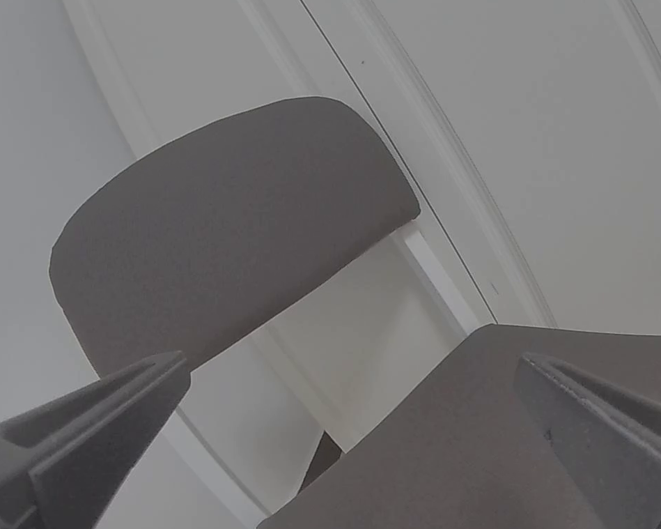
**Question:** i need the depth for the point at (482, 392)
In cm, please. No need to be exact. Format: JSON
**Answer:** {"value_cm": 33}

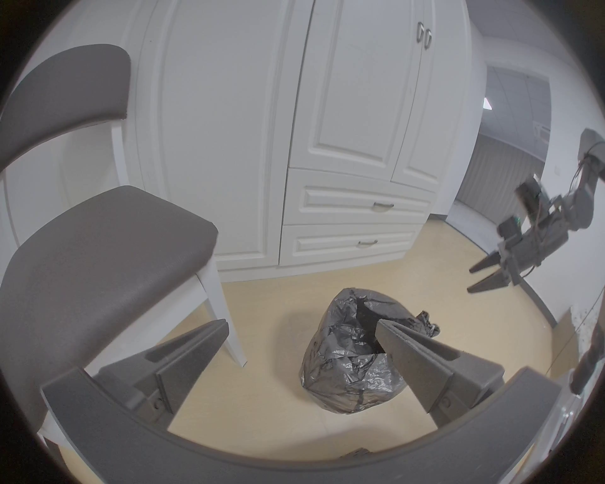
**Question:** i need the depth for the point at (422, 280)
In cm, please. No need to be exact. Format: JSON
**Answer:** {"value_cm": 79}

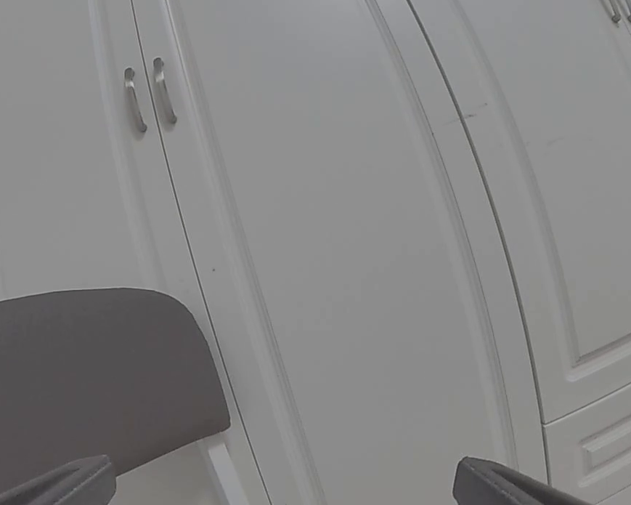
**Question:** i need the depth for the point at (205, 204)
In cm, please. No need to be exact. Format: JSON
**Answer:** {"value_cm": 48}

